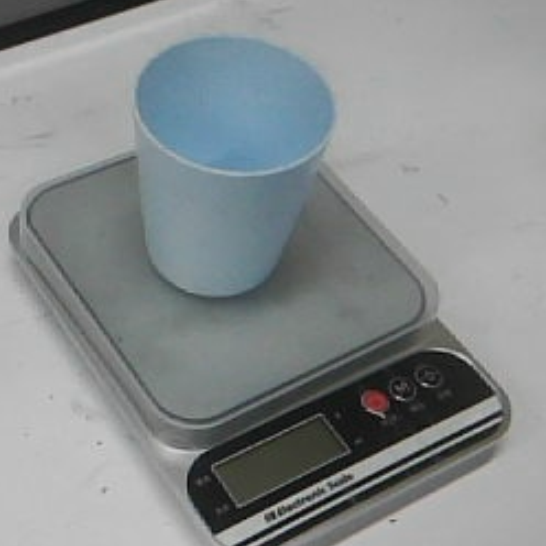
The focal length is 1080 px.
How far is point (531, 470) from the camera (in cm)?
45.5
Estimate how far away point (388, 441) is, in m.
0.433
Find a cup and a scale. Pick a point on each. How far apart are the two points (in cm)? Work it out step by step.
Cup: pixel (232, 108), depth ≈ 43.2 cm
Scale: pixel (311, 401), depth ≈ 43.8 cm
Gap in the image plane ≈ 12.2 cm
Depth gap = 43.8 − 43.2 = 0.6 cm
Distance = √(gap in the image plane² + depth gap²) = √(12.2² + 0.6²) = 12.2 cm
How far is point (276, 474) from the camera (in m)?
0.419
